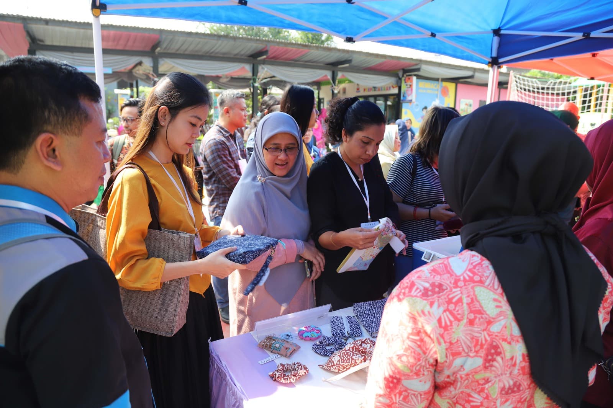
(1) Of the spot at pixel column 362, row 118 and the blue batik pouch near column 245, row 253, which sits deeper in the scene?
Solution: the spot at pixel column 362, row 118
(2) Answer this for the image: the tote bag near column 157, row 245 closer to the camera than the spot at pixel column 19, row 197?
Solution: no
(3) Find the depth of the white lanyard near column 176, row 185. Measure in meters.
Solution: 1.64 m
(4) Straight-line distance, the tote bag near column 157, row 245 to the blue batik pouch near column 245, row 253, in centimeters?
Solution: 29 cm
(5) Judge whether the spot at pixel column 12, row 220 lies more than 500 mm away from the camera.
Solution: yes
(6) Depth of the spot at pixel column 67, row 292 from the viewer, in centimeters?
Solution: 81 cm
